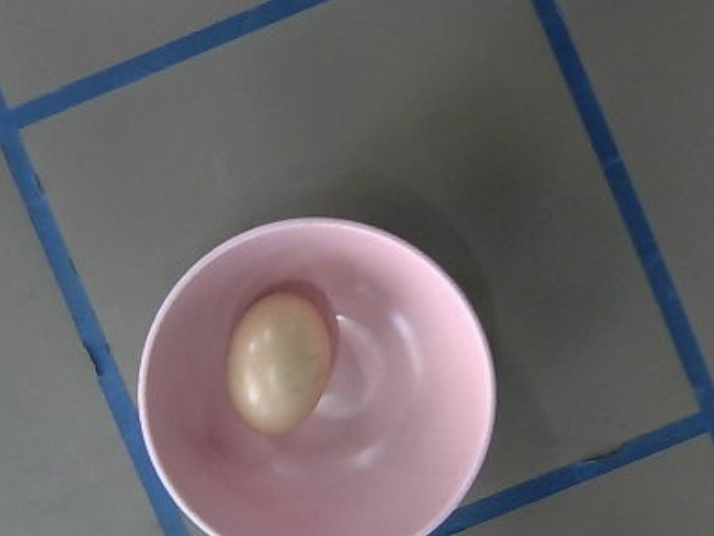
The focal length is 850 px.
Question: Give me the range from the camera to the spot at pixel (85, 268). Measure in centimeters. A rough figure will do.
Answer: 38 centimeters

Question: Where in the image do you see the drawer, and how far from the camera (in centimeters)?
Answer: Not found

Question: Any tan egg in view?
Answer: Yes

Question: Does the photo show a small pink bowl?
Answer: Yes

Question: How far is the spot at pixel (195, 72) from where the picture was taken, in centimeters? A rough figure will do.
Answer: 37 centimeters

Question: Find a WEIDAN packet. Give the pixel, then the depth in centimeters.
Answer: No WEIDAN packet in view

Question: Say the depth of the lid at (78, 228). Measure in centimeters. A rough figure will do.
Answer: Not visible

